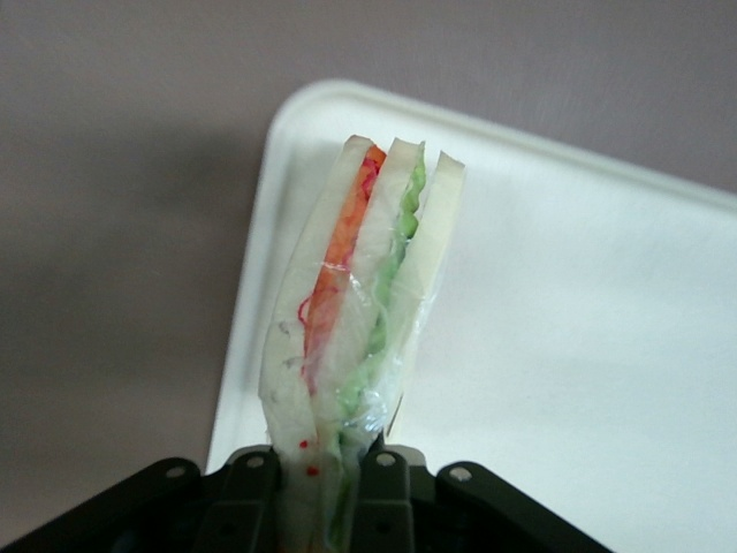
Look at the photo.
(1) what depth is the spot at pixel column 579, row 416 at
A rough figure will do. Say it as you would aloud.
Solution: Two hundred seventy-three millimetres.
(2) So how far is the sandwich at pixel column 357, row 288 from the cream tray at pixel column 575, row 346? A rough figure will do. Say it as you would aloud.
Solution: One hundred eighty-two millimetres.
(3) Report the depth value at the cream tray at pixel column 575, row 346. A rough figure will do. Say it as you would aloud.
Solution: Two hundred sixty millimetres.
(4) At what distance from the camera does the sandwich at pixel column 357, row 288 appear? A rough figure will do. Say it as you would aloud.
Solution: One hundred thirty millimetres.
